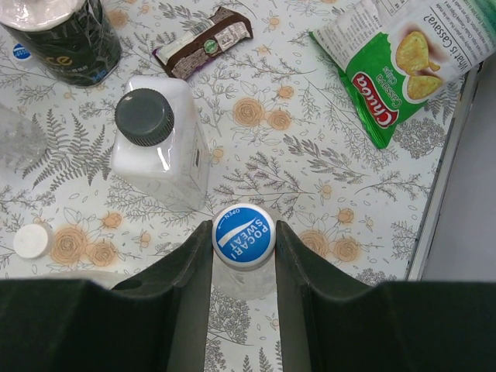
Question: If the arm on the image's right takes whichever of the two is further right, which does it take, the labelled bottle near <243, 232> or the wide white cap near <33, 239>?
Answer: the labelled bottle

Question: Would nudging the labelled bottle near <243, 232> leftward in the camera's view give it more room from the wide white cap near <33, 239>?
Answer: no

